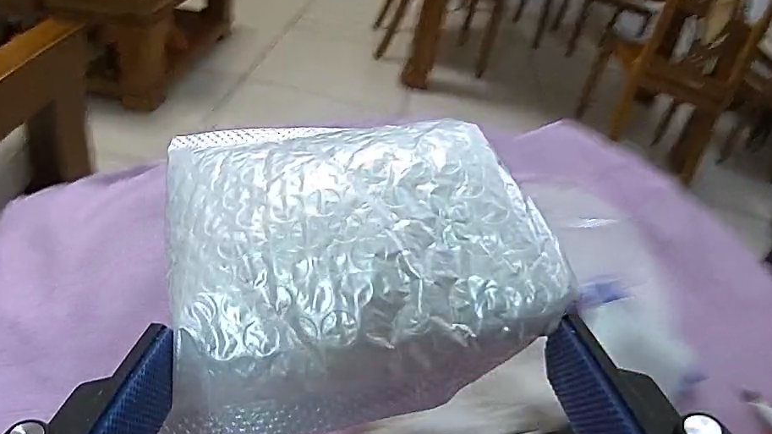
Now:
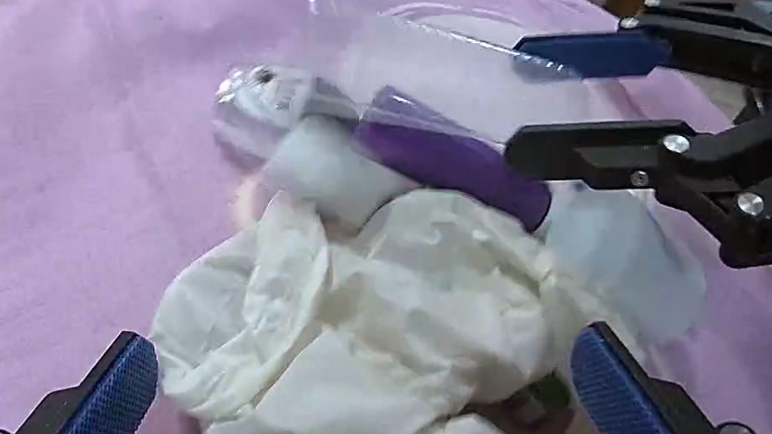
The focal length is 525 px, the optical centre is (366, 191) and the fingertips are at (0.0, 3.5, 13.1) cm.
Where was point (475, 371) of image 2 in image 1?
[537, 407]
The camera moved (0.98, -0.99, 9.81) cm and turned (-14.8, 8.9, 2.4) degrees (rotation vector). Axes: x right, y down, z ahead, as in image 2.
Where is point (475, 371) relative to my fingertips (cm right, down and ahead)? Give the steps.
Match in image 1: (537, 407)
Lens distortion: too large to triangulate
Depth ~ 11.2 cm
Right of the camera ~ 2.5 cm
Down from the camera ~ 4.1 cm
Offset = (right, down, depth) - fingertips = (2.5, 4.1, 11.2) - (0.0, 3.5, 13.1) = (2.5, 0.6, -1.9) cm
Would closing now pinch that exact spot? maybe
